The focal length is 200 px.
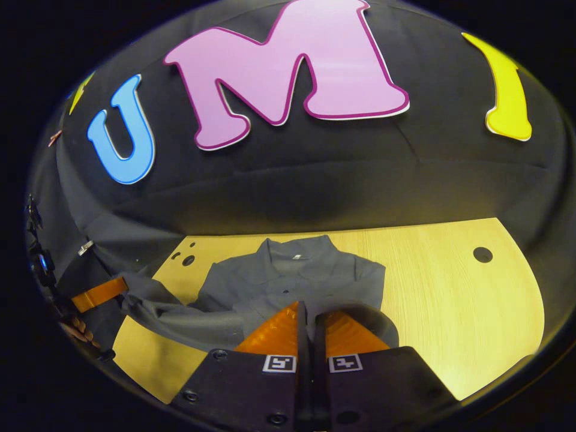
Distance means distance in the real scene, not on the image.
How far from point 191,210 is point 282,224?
26.7 cm

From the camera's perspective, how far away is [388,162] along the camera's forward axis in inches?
11.40

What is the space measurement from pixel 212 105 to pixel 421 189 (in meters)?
0.43

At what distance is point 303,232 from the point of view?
0.52 m

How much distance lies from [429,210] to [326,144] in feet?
0.99

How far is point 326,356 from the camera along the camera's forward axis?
66 mm

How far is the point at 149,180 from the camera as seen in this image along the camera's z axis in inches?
16.39

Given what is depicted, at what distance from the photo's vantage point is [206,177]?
392 mm

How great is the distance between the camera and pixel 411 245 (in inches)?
15.01

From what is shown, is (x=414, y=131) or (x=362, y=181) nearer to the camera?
(x=414, y=131)

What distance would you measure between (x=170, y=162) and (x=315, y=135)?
32.1cm

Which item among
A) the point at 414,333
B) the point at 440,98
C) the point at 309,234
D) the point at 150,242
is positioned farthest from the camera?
the point at 150,242

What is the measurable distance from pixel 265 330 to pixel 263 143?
302 mm

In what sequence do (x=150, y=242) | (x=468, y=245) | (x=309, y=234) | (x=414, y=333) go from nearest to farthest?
(x=414, y=333) < (x=468, y=245) < (x=309, y=234) < (x=150, y=242)

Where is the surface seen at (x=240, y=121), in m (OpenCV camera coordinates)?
(-0.080, -0.172, 0.270)

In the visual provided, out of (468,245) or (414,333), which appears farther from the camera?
(468,245)

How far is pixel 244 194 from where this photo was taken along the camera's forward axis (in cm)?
42.0

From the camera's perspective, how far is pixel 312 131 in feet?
0.89

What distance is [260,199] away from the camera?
42.9 centimetres

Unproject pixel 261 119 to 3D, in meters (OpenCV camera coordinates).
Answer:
(-0.044, -0.171, 0.266)

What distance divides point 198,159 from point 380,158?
345mm

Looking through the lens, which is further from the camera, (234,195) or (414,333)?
(234,195)

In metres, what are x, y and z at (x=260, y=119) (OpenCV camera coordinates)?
(-0.046, -0.171, 0.266)
